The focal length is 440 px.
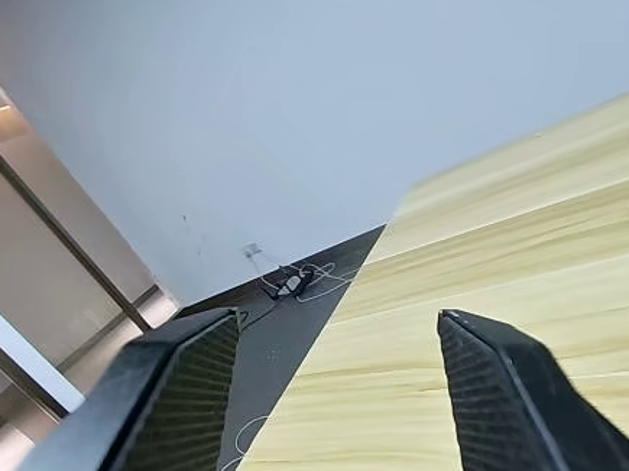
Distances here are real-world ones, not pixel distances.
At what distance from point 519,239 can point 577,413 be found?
44.6cm

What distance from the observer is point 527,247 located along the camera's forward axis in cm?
43.6

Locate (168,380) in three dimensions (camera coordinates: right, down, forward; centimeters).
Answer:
(-2.2, 2.2, 6.5)

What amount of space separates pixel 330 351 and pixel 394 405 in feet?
0.502

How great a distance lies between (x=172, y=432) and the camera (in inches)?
2.57

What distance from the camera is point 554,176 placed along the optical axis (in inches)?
21.74

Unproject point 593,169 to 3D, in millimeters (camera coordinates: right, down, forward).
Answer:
(329, -77, 506)

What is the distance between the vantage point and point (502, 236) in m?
0.488

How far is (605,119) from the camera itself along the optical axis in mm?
635

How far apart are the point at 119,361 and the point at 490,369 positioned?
2.32 inches

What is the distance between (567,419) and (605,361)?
26.1cm

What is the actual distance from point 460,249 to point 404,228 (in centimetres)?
20.6

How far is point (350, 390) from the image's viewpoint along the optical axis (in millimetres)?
394

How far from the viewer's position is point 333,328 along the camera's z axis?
1.758 ft

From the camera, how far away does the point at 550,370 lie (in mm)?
62

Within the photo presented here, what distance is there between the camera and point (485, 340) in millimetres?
71

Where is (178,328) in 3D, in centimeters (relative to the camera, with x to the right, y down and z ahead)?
(-2.5, 1.7, 8.1)

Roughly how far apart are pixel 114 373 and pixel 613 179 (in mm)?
531
